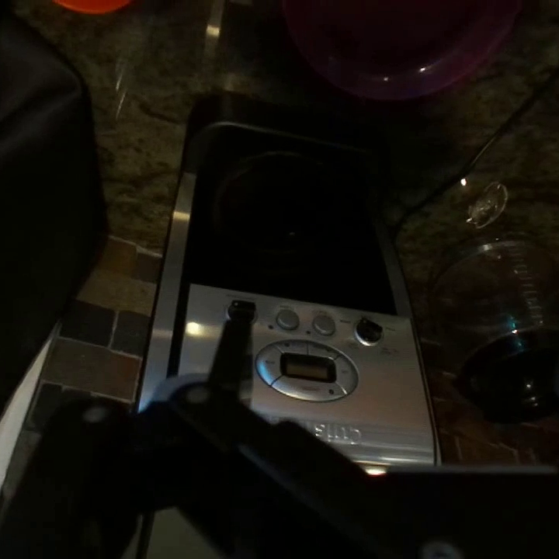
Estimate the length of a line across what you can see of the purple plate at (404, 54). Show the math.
Physical size ~ 16.6 cm
Opposite edges: (298, 50), (496, 50)
Size in pixels = 496 - 298 = 198 px
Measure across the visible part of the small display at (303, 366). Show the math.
Physical size ~ 3.4 cm
Opposite edges: (280, 363), (335, 371)
Size in pixels = sqrt((335 - 280)**2 + (371 - 363)**2) = 56 px
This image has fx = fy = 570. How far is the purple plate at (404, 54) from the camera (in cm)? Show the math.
Depth = focal length * physical size / size in pixels = 570 * 16.6 / 198 = 47.8 cm
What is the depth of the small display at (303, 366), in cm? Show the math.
Depth = focal length * physical size / size in pixels = 570 * 3.4 / 56 = 34.6 cm
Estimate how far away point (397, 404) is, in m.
0.345
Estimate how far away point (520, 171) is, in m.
0.602
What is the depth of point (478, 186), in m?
0.615
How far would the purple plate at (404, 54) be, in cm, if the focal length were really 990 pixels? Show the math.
Depth = focal length * physical size / size in pixels = 990 * 16.6 / 198 = 83.0 cm
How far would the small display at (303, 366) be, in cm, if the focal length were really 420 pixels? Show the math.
Depth = focal length * physical size / size in pixels = 420 * 3.4 / 56 = 25.5 cm
